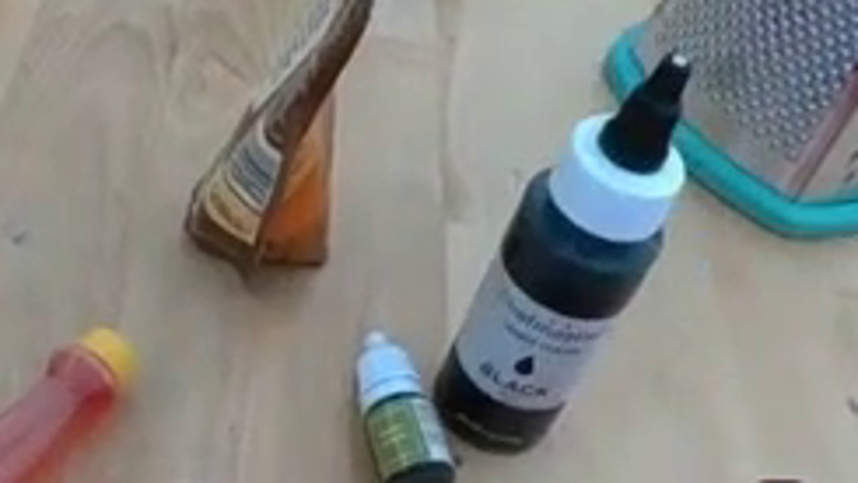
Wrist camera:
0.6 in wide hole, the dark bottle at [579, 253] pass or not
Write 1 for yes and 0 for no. 0
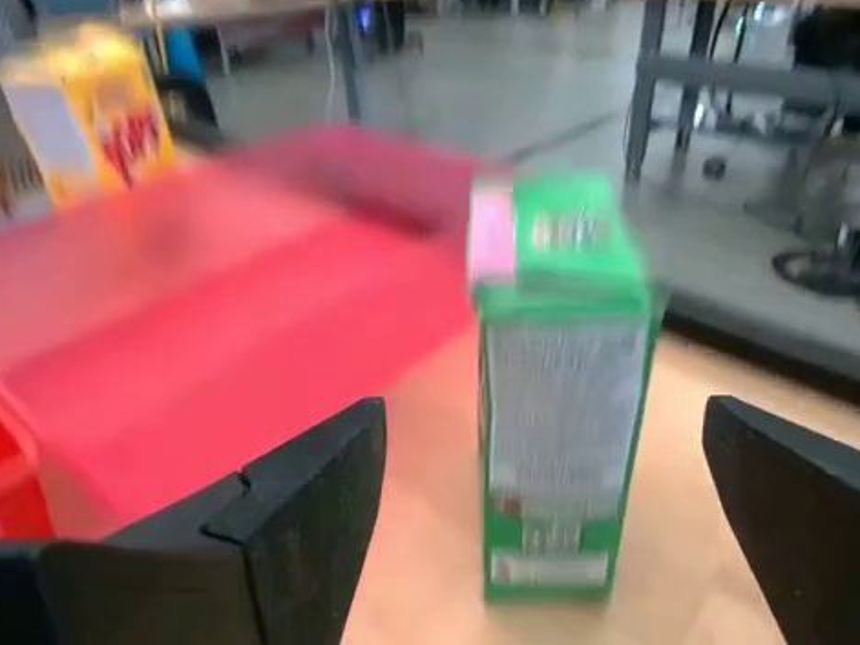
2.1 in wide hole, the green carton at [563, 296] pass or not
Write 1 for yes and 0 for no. 1
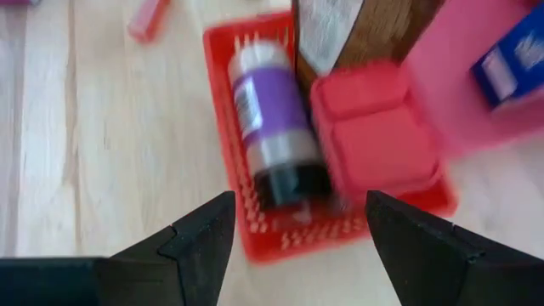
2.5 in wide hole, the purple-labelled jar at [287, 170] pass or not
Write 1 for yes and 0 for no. 1
